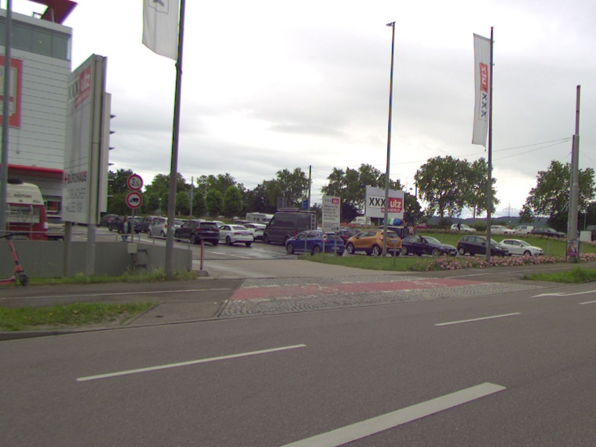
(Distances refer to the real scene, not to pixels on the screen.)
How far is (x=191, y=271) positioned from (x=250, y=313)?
5417 mm

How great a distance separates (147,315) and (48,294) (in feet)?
10.0

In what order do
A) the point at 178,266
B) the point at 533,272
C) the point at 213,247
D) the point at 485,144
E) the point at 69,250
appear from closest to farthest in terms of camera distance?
1. the point at 178,266
2. the point at 69,250
3. the point at 533,272
4. the point at 485,144
5. the point at 213,247

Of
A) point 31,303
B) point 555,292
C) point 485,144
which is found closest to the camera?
point 31,303

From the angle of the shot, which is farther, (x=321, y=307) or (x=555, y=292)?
(x=555, y=292)

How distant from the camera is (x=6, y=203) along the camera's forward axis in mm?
18953

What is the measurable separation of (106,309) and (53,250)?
35.3 ft

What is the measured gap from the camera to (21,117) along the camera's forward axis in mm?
65120

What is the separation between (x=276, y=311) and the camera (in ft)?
33.9

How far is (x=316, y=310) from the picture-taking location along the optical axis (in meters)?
10.7

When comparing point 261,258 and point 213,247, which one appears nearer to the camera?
point 261,258

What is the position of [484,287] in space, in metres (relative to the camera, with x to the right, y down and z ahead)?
(6.04, 2.00, 15.99)

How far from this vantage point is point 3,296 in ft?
34.4

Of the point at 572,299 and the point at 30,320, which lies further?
the point at 572,299

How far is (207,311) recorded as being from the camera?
9.91 metres

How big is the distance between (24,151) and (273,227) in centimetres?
4215

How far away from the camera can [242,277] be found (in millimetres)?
15631

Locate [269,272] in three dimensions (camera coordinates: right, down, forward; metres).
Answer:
(-0.94, 1.63, 17.34)

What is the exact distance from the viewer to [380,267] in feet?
69.3

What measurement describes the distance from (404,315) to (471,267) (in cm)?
1354

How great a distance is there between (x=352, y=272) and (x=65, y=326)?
39.5 feet

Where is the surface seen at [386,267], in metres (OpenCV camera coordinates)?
(3.73, 1.81, 21.08)

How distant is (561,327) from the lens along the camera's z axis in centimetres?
855
